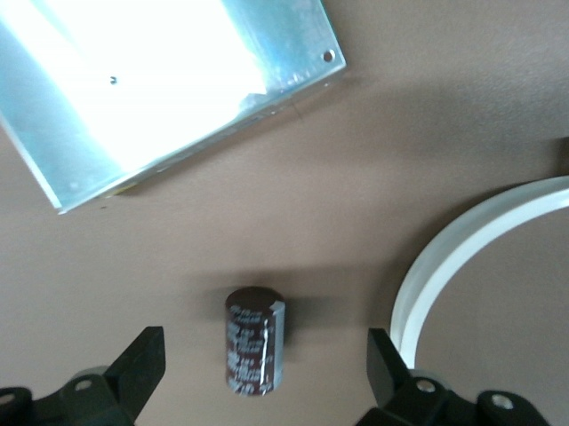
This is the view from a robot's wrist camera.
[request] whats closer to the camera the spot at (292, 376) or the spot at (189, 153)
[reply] the spot at (189, 153)
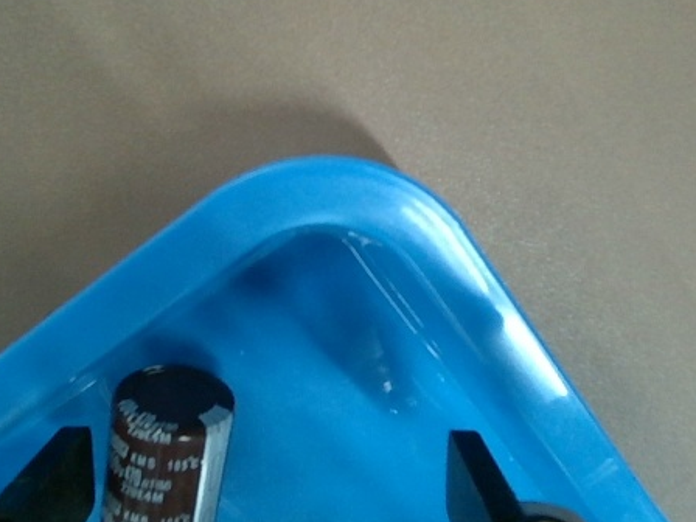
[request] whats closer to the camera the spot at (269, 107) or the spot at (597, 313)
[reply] the spot at (269, 107)
